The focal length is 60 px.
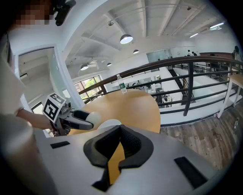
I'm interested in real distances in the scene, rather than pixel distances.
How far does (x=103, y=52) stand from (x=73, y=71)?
3065 mm

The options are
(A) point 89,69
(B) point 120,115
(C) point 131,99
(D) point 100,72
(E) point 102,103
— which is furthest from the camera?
(D) point 100,72

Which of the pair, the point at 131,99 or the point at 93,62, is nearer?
the point at 131,99

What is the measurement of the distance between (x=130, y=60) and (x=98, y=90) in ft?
15.788

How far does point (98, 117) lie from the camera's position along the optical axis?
0.695 ft

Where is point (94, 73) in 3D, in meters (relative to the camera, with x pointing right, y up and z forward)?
(-2.633, 2.056, 5.113)

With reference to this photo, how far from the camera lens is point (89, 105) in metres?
0.767

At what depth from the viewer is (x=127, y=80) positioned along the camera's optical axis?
6.161 metres

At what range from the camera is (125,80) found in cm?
617.9

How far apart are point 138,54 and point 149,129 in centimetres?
693.3

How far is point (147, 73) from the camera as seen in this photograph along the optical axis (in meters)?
5.508

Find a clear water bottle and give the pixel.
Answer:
[120,86]

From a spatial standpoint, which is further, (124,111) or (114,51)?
(114,51)

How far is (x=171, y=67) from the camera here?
4644 mm

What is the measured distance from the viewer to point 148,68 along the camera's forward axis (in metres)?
0.619

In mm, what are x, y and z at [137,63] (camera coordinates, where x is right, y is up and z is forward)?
(1706, 3433, 5714)

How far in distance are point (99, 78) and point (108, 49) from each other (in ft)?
10.806

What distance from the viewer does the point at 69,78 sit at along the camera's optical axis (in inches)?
42.05
